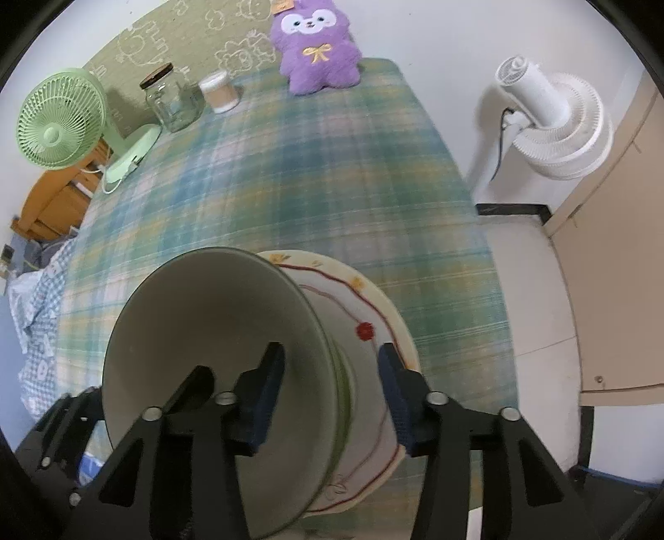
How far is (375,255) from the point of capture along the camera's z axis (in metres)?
0.23

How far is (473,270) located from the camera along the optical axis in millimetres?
207

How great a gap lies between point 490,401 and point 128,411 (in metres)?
0.25

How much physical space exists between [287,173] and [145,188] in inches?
10.43

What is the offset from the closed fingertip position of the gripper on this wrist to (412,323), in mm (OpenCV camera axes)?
(66, -5, 72)

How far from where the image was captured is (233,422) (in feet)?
0.22

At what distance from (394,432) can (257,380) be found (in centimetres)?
9.3

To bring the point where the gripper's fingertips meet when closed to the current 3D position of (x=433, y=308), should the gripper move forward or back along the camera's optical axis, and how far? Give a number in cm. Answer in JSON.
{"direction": "forward", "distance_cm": 7.3}

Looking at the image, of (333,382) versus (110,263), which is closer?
(333,382)

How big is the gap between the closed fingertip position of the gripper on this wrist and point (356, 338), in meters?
0.03

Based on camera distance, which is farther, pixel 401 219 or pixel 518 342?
pixel 518 342

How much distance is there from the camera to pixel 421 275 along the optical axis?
21.3 cm

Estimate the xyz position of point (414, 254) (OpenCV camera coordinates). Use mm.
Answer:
(76, -28, 220)

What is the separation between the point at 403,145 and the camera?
266mm

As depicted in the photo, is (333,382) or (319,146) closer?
(333,382)

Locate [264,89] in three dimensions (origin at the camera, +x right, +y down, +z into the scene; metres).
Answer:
(-0.122, -0.366, 0.365)

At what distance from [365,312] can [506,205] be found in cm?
113.4

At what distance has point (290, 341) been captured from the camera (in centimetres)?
10.9

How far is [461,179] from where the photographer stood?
241 millimetres

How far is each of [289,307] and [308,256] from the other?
9.6cm

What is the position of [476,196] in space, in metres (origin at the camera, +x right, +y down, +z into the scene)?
(0.412, -0.250, 0.607)

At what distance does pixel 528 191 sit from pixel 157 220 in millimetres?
1230

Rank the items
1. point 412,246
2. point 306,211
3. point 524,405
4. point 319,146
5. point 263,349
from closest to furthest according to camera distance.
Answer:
point 263,349 < point 412,246 < point 306,211 < point 319,146 < point 524,405

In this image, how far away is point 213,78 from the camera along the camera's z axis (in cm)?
29.5

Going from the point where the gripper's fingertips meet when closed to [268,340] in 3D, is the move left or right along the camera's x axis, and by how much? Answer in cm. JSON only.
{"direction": "left", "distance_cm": 3.1}

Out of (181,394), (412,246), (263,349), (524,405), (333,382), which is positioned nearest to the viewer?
(333,382)

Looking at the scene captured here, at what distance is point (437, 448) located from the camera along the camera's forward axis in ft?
0.18
